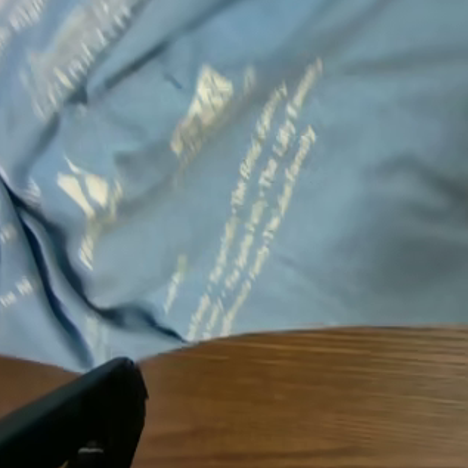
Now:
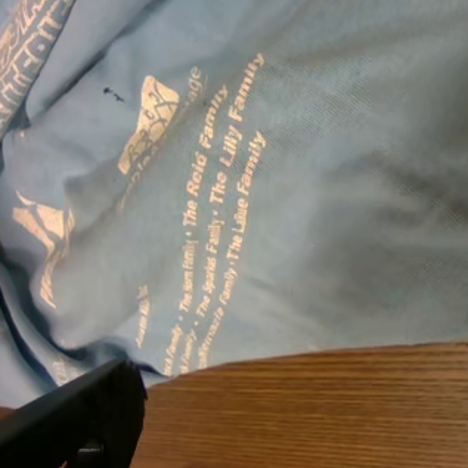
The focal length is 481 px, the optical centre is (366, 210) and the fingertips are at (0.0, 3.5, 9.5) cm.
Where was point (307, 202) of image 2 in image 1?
[345, 193]
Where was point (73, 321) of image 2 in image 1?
[108, 282]
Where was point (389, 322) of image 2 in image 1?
[403, 304]
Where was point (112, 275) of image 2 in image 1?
[155, 243]
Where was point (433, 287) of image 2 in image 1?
[448, 275]
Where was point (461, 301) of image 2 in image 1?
out of view
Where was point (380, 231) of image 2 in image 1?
[407, 223]
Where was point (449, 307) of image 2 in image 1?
[460, 294]
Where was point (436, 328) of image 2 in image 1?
[446, 312]
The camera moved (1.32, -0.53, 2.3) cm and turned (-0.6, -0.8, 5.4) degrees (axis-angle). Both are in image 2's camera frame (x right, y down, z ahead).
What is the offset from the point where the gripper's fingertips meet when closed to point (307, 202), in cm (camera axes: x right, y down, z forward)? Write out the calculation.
Same point in image 1: (345, 193)
Lens distortion: small
Without the rotation = (345, 193) rotated by (0.6, 0.8, -5.4) degrees = (350, 190)
Shift in x = 350 − 307 = 43 px
Pixels from centre = 350 − 366 = -16 px
Depth = (focal length × move right − pixels from centre × move ahead) ÷ shift = (481 × 1.32 − (-16) × 2.3) ÷ 43 = (634.92 − (-36.8)) ÷ 43 = 671.72 ÷ 43 = 15.6 cm
Right of the camera = (x − centre x) × depth ÷ focal length = (307 − 366) × 15.6 ÷ 481 = -1.9 cm
Down from the camera = (y − centre y) × depth ÷ focal length = (202 − 210) × 15.6 ÷ 481 = -0.3 cm
From the fingertips = (right, down, depth) − fingertips = (-1.9, -0.3, 15.6) − (0.0, 3.5, 9.5) = (-1.9, -3.8, 6.1) cm
Is that point where the fingertips would close? no
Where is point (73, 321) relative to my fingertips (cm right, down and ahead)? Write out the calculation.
Same point in image 1: (108, 282)
Lens distortion: small
Without the rotation = (108, 282) rotated by (0.6, 0.8, -5.4) degrees = (125, 300)
Shift in x = 125 − 73 = 52 px
Pixels from centre = 125 − 366 = -241 px
Depth = (focal length × move right − pixels from centre × move ahead) ÷ shift = (481 × 1.32 − (-241) × 2.3) ÷ 52 = (634.92 − (-554.3)) ÷ 52 = 1189.22 ÷ 52 = 22.9 cm
Right of the camera ≈ -14.1 cm
Down from the camera ≈ 5.3 cm
From the fingertips = (right, down, depth) − fingertips = (-14.1, 5.3, 22.9) − (0.0, 3.5, 9.5) = (-14.1, 1.8, 13.4) cm
Is that point where the fingertips would close? no
